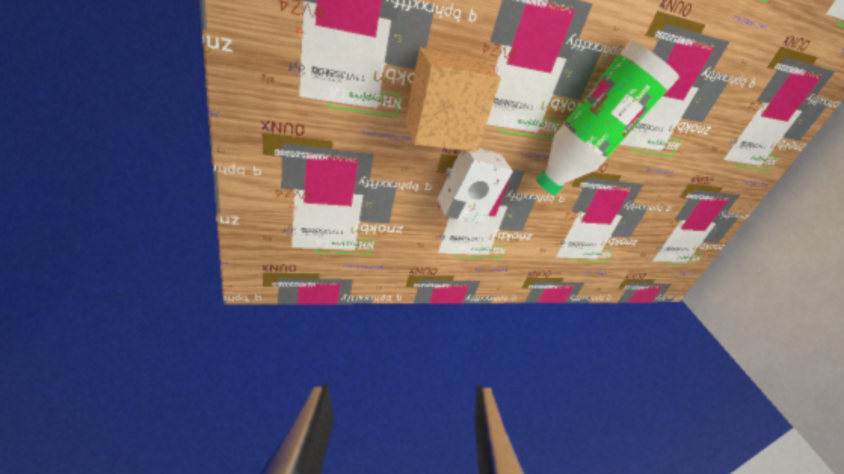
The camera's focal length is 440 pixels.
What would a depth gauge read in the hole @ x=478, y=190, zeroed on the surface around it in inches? 0.6
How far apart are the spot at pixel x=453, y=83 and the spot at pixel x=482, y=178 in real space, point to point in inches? 4.6
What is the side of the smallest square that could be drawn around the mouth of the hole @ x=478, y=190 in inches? 1.0
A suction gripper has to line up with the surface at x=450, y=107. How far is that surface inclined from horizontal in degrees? 0
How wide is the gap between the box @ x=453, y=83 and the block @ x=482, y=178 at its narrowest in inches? 0.6
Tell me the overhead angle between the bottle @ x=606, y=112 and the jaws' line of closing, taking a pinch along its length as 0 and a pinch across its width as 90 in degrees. 56
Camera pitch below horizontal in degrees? 49
